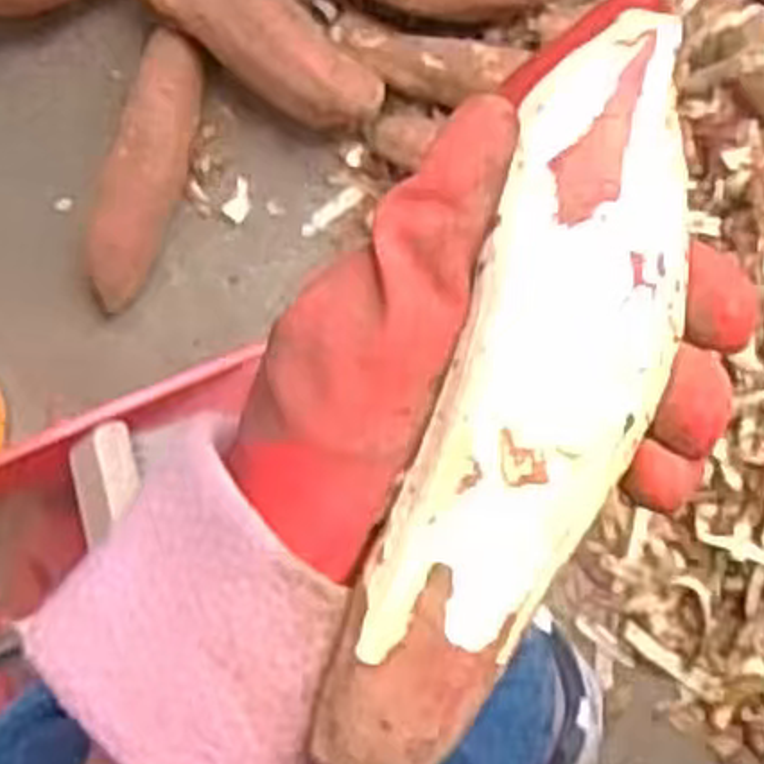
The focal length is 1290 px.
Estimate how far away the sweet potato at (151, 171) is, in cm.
82.0
